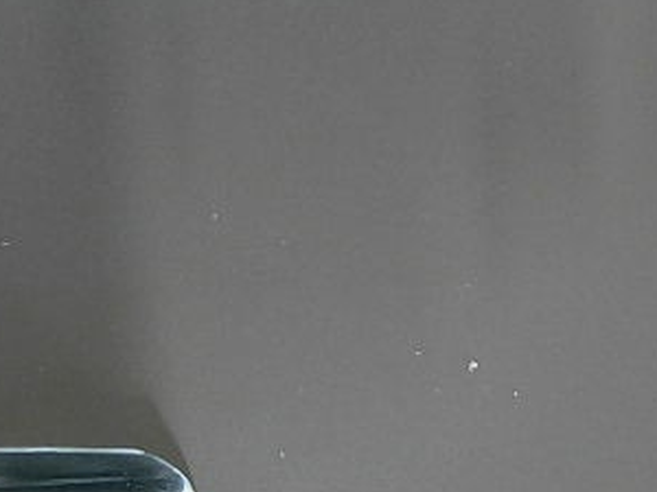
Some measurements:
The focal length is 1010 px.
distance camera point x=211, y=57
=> 13.2 in
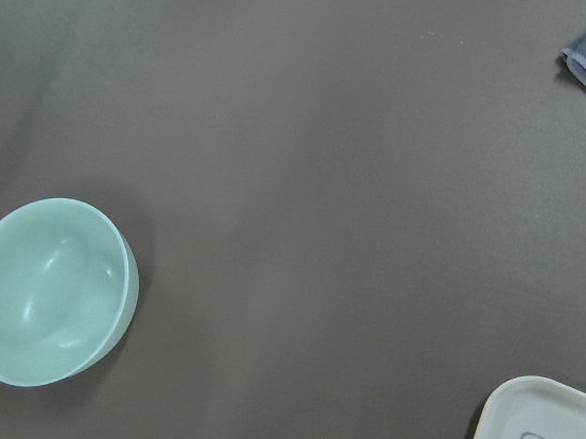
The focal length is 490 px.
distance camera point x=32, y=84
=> 19.2 in
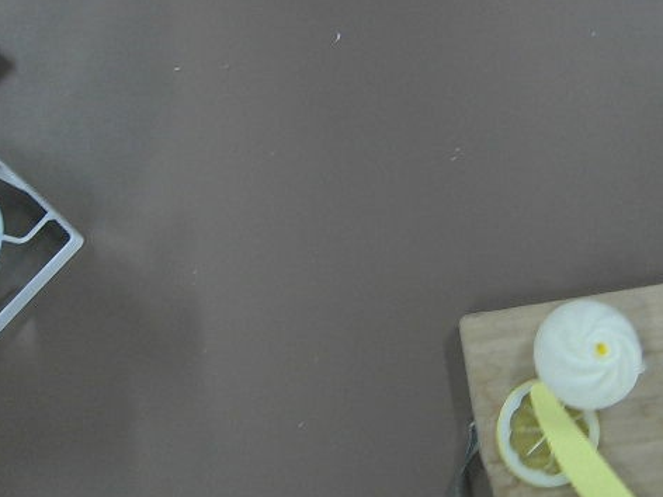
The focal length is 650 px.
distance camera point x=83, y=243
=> 18.2 in
